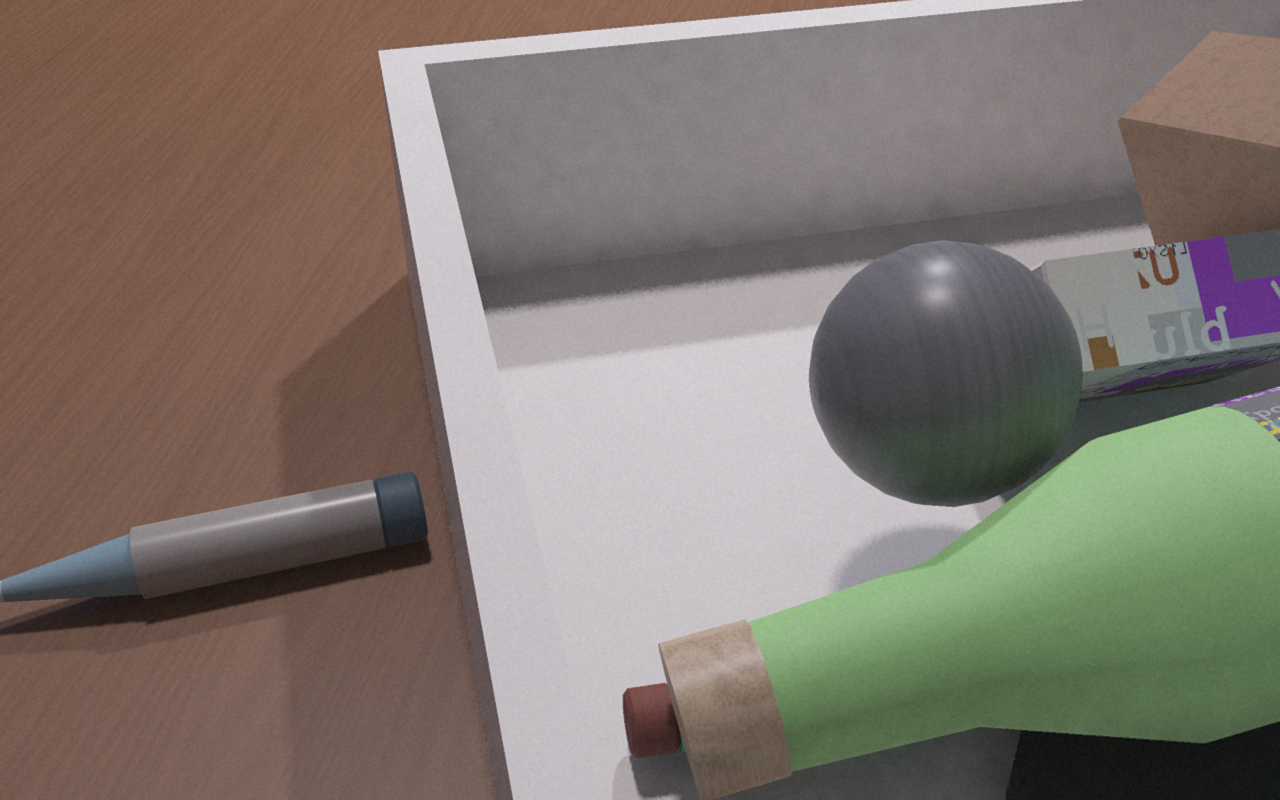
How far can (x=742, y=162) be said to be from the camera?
16.16 inches

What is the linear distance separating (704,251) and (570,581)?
15.0 centimetres

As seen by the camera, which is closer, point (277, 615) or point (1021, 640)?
point (1021, 640)

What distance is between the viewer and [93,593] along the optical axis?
304 mm

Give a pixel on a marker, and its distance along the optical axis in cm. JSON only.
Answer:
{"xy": [235, 543], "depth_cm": 30.6}

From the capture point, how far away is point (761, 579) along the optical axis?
313 millimetres

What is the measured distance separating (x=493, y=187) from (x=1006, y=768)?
22.2 centimetres

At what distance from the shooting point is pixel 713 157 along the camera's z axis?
40.7 centimetres

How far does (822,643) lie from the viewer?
0.780 feet

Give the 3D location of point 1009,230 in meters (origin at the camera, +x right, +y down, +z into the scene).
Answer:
(0.122, -0.056, 0.435)

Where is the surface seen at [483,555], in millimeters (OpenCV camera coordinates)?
(-26, 26, 218)

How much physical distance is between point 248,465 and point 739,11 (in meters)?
0.338

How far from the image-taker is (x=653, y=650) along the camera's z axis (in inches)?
11.64

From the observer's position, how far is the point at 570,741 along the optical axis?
0.621 feet

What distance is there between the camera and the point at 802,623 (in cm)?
24.2

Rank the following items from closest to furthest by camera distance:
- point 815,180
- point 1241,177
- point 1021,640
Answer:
point 1021,640
point 1241,177
point 815,180

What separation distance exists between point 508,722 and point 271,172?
0.329 meters

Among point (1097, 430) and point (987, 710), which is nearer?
point (987, 710)
